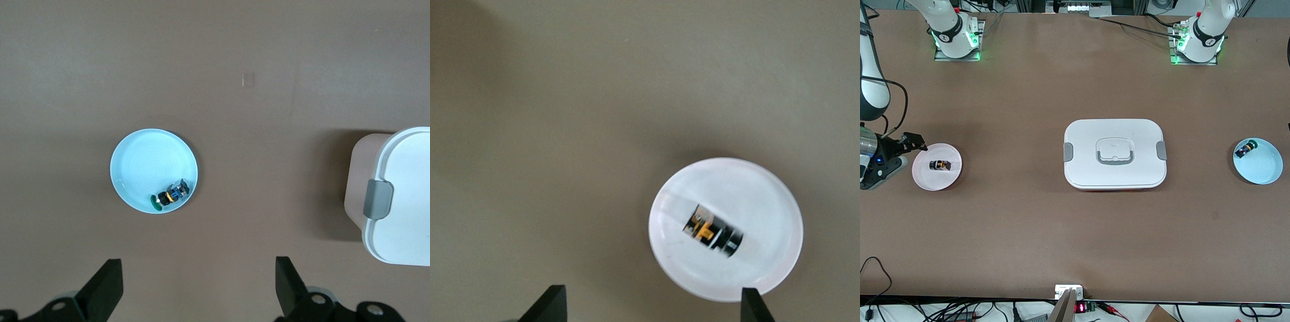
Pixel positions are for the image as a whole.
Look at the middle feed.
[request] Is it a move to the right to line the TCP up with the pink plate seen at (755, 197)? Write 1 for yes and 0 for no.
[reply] 1
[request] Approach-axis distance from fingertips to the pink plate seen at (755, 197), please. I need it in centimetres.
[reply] 19.2
